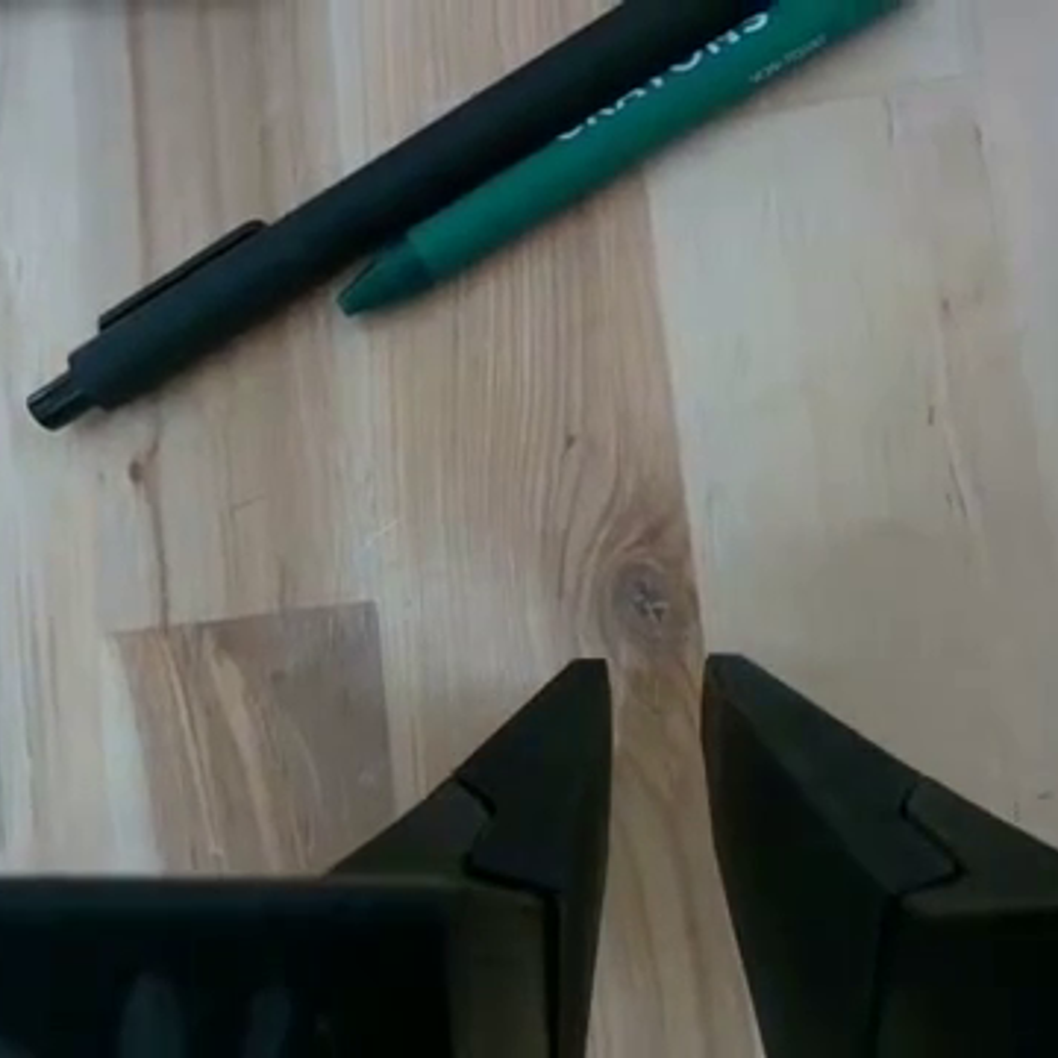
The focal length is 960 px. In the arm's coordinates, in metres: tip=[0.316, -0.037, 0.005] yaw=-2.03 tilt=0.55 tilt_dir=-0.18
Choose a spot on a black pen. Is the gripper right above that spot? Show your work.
Black pen: pixel (360, 207)
Going straight down, the gripper lands at: (671, 704)
Gap right in the picture ~ -0.040 m
Gap up in the picture ~ 0.068 m
Picture right, in the arm's axes = (cos(yaw), sin(yaw)) = (cos(-2.03), sin(-2.03)) = (-0.443, -0.896)
Picture up, in the arm's axes = (-sin(yaw), cos(yaw)) = (0.896, -0.443)
Move = gap right * picture right + gap up * picture up = -0.040 * (-0.443, -0.896) + 0.068 * (0.896, -0.443) = (0.079, 0.006) m
Target = tip + move = (0.316, -0.037) + (0.079, 0.006) = (0.395, -0.031) m
Distance to move = sqrt(0.079**2 + 0.006**2) = 0.079 m
Lined up (within 0.02 m)? 0.079 >= 0.02, so no
